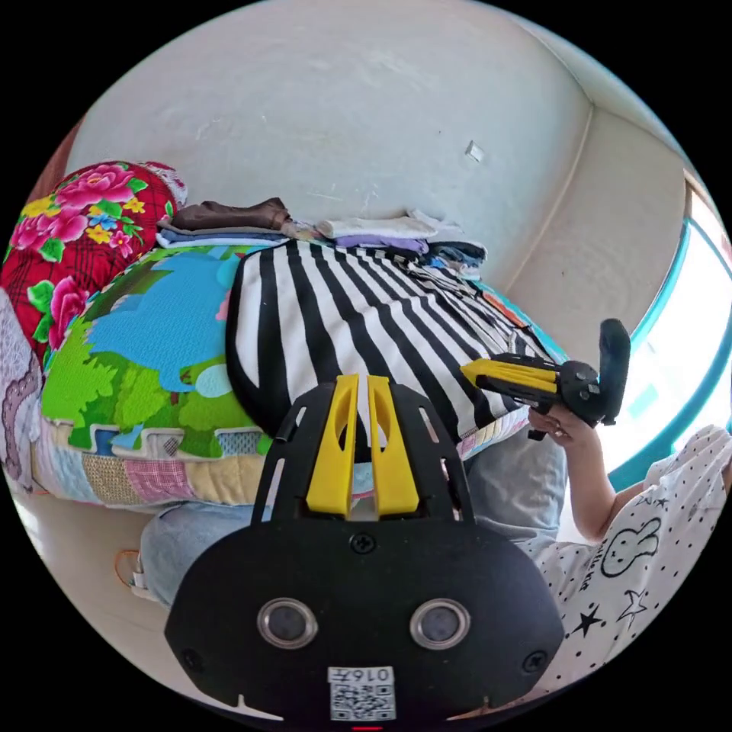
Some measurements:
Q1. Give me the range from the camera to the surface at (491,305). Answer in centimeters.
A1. 92.8 cm

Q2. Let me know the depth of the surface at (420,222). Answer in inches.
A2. 42.5 in

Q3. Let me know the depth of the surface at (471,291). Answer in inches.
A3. 37.9 in

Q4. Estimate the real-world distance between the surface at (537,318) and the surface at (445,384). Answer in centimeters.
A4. 239.9 cm

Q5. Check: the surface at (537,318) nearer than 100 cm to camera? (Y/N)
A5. N

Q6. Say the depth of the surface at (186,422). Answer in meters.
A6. 0.213 m

